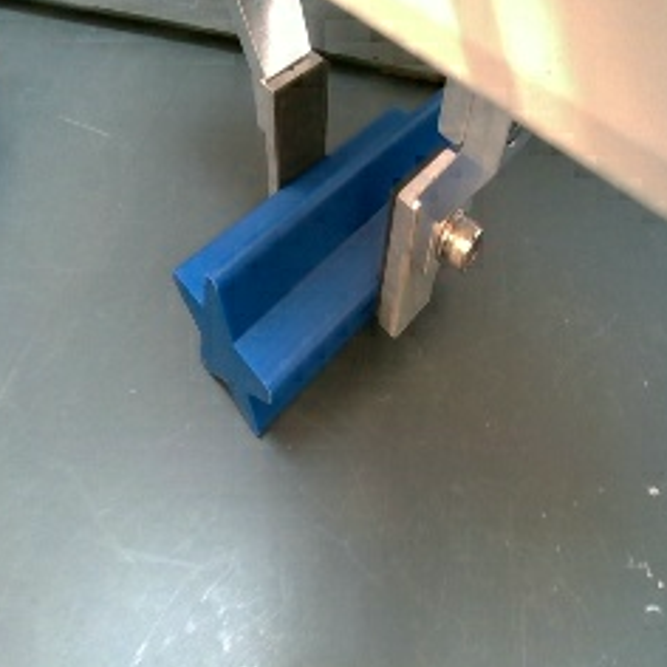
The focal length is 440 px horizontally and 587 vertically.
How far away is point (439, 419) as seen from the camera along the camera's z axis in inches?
5.52

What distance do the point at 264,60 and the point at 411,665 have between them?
0.127 meters

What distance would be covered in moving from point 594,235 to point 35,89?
0.862 ft

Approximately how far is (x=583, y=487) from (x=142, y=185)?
0.181 metres

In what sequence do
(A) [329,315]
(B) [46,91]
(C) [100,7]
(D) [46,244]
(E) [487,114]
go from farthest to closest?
(C) [100,7]
(B) [46,91]
(D) [46,244]
(A) [329,315]
(E) [487,114]

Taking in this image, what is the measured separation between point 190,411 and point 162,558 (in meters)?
0.034

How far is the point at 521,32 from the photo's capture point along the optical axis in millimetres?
63

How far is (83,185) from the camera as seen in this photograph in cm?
18.0

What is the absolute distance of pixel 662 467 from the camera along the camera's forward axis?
5.44 inches

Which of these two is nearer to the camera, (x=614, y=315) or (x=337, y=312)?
(x=337, y=312)

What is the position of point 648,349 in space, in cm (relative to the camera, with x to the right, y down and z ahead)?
(11.2, 0.4, 16.0)

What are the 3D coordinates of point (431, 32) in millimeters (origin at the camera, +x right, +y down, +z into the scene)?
(16, -37, 72)

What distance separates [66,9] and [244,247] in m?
0.223

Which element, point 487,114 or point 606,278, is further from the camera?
point 606,278

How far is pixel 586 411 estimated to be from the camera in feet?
0.479

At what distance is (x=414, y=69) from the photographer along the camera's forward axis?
226 mm

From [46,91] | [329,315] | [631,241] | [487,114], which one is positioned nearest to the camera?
[487,114]

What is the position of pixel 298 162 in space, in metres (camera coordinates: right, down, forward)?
(-0.011, -0.040, 0.139)

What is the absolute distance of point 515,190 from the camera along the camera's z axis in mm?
198

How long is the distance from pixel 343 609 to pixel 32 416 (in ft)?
0.333

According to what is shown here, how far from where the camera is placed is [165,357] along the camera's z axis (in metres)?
0.143

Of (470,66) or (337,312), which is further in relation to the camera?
(337,312)

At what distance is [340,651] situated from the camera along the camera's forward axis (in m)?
0.107
